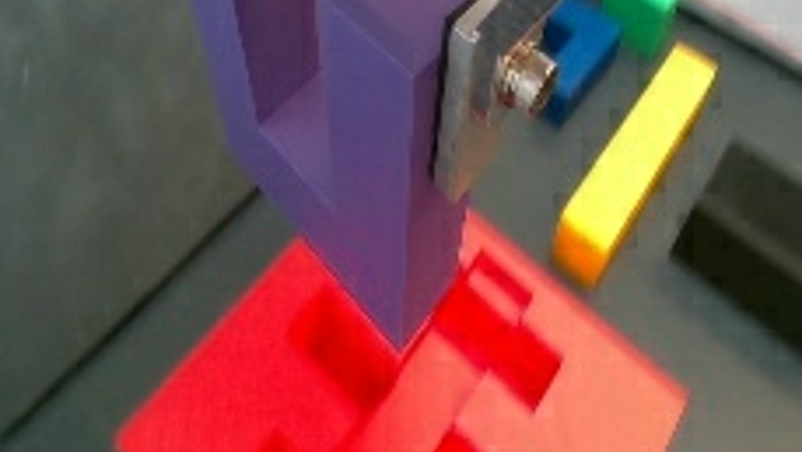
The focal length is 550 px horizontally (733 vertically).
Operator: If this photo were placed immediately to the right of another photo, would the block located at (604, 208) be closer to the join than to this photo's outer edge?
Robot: no
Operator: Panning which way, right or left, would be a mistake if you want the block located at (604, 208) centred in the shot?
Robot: left
